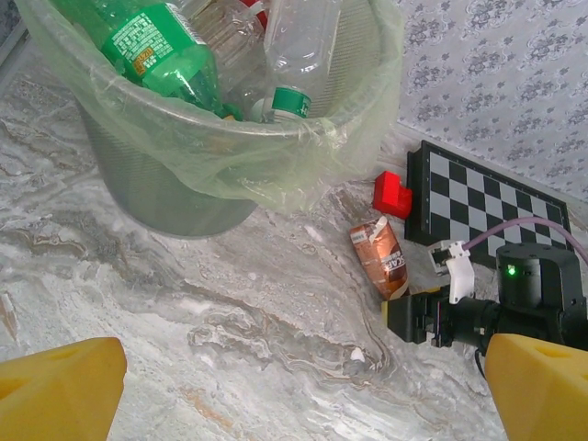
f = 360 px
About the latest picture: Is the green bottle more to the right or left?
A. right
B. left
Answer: B
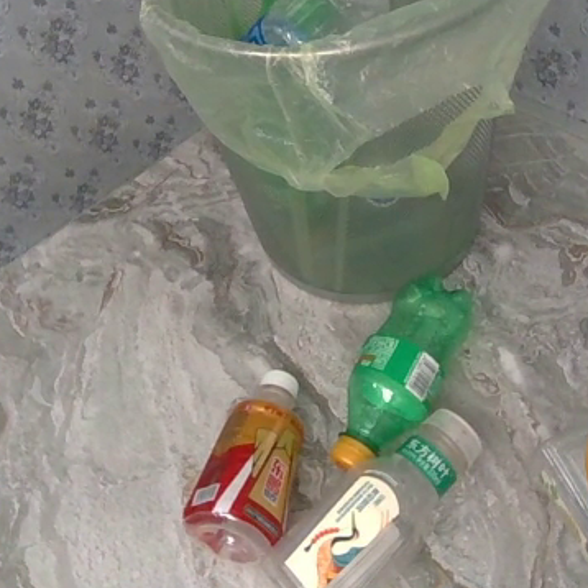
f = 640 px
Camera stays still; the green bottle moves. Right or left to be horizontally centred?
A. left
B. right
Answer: A
